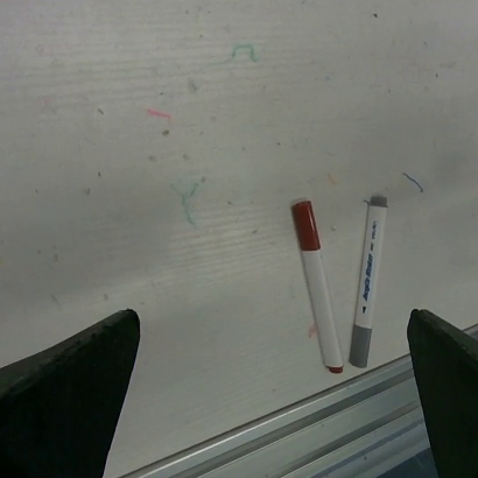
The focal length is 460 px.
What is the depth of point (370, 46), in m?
0.295
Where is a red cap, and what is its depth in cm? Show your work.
Pixel: (303, 216)
Edge pixels: (300, 202), (311, 250)
Size in pixels = √((311 - 300)² + (250 - 202)²) = 49 px
Physical size ≈ 3.2 cm
Depth = focal length × physical size / size in pixels = 460 × 3.2 / 49 = 30.0 cm
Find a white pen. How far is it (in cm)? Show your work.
Pixel: (379, 203)
Edge pixels: (357, 366), (379, 196)
Size in pixels = √((379 - 357)² + (366 - 196)²) = 171 px
Physical size ≈ 12.3 cm
Depth = focal length × physical size / size in pixels = 460 × 12.3 / 171 = 33.1 cm
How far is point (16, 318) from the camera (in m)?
0.220
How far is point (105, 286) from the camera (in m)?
0.238
